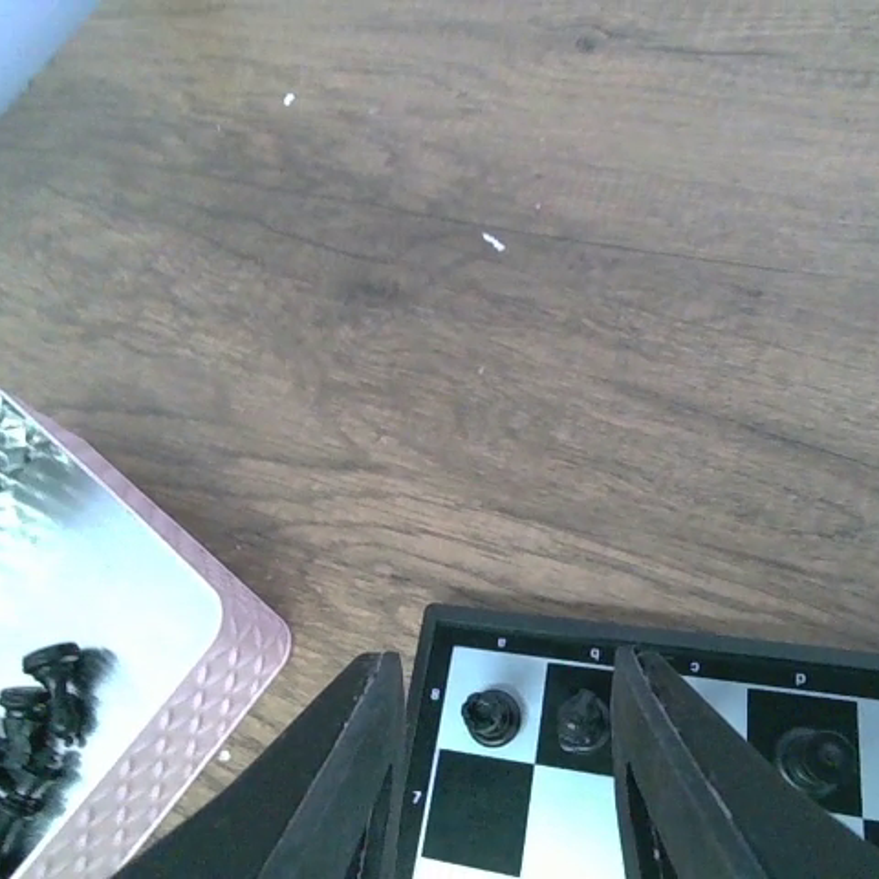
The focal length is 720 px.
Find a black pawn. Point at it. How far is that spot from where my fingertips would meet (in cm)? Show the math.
Where the fingertips would meet: at (506, 697), depth ~ 9.5 cm
Black pawn: at (491, 715), depth ~ 22.8 cm
Forward = object depth - fingertip depth = 22.8 - 9.5 = 13.3 cm
Right of the fingertips ~ -0.3 cm
Down from the fingertips ~ 5.4 cm
Distance = sqrt(forward**2 + right**2 + down**2) = sqrt(13.3**2 + (-0.3)**2 + 5.4**2) = 14.4 cm
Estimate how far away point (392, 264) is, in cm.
35.0
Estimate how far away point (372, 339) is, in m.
0.332
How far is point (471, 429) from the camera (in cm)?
30.1
